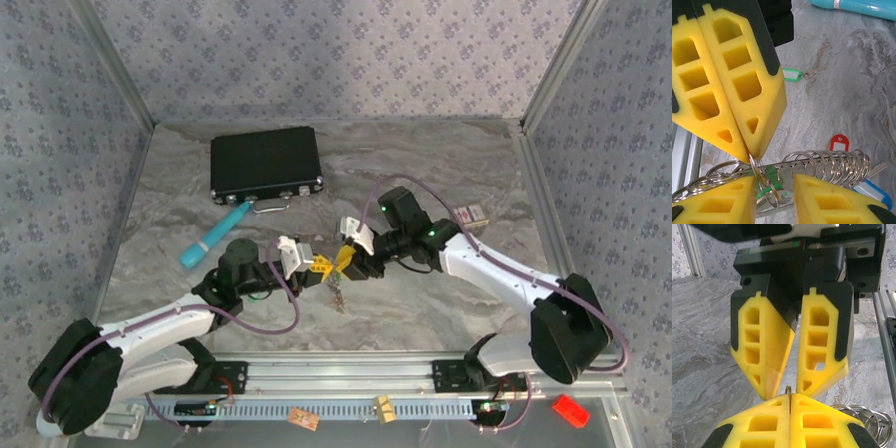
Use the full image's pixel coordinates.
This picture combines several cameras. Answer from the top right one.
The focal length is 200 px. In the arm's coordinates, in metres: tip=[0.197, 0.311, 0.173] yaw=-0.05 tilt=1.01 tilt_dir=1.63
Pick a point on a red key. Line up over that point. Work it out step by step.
Red key: pixel (839, 140)
Spot straight below the gripper: (798, 212)
Offset right in the picture ≈ 0.059 m
Offset up in the picture ≈ 0.082 m
Picture right, in the arm's axes = (cos(yaw), sin(yaw)) = (cos(-0.05), sin(-0.05)) = (0.999, -0.050)
Picture up, in the arm's axes = (-sin(yaw), cos(yaw)) = (0.050, 0.999)
Move = offset right × picture right + offset up × picture up = 0.059 × (0.999, -0.050) + 0.082 × (0.050, 0.999) = (0.063, 0.079) m
Target = tip + move = (0.197, 0.311) + (0.063, 0.079) = (0.260, 0.390) m
Length of the move = √(0.063² + 0.079²) = 0.101 m
Lined up already (within 0.02 m)? 0.101 ≥ 0.02, so no
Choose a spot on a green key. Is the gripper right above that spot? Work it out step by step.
Green key: pixel (791, 74)
Spot straight below the gripper: (798, 212)
Offset right in the picture ≈ 0.005 m, ignoring height (the point only appears left of the landing spot because of the viewpoint)
Offset up in the picture ≈ 0.202 m
Picture right, in the arm's axes = (cos(yaw), sin(yaw)) = (cos(-0.05), sin(-0.05)) = (0.999, -0.050)
Picture up, in the arm's axes = (-sin(yaw), cos(yaw)) = (0.050, 0.999)
Move = offset right × picture right + offset up × picture up = 0.005 × (0.999, -0.050) + 0.202 × (0.050, 0.999) = (0.015, 0.202) m
Target = tip + move = (0.197, 0.311) + (0.015, 0.202) = (0.212, 0.513) m
Length of the move = √(0.015² + 0.202²) = 0.203 m
Lined up (within 0.02 m)? 0.203 ≥ 0.02, so no
